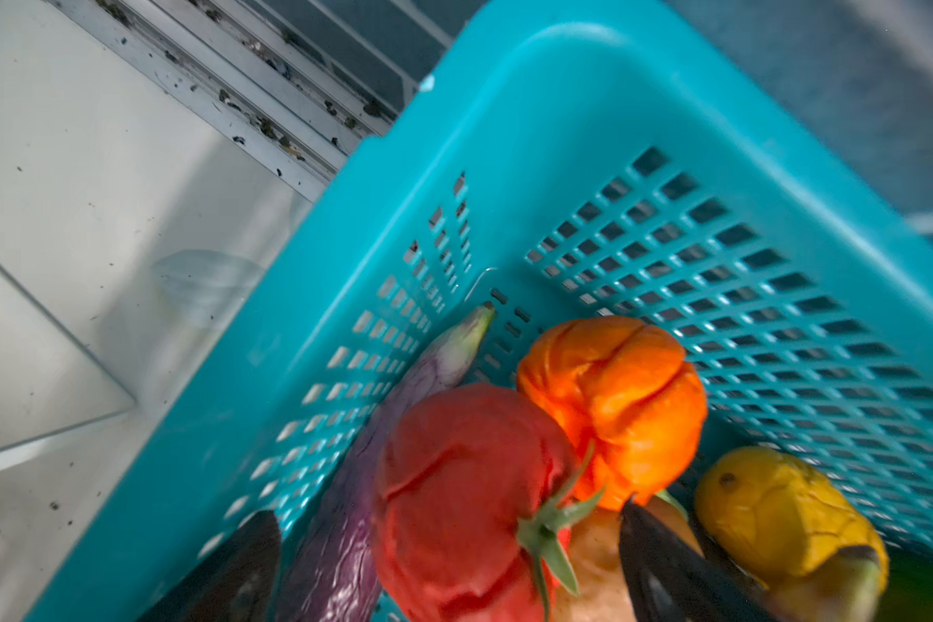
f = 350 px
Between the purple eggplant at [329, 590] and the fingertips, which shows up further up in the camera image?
the fingertips
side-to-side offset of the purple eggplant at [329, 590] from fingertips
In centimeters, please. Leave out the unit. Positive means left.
4.2
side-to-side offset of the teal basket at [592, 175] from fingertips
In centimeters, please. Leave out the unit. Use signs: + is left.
-4.9
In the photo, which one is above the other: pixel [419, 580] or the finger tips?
the finger tips
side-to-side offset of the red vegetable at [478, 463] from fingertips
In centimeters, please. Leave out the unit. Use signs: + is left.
-1.1
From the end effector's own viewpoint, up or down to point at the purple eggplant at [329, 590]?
down
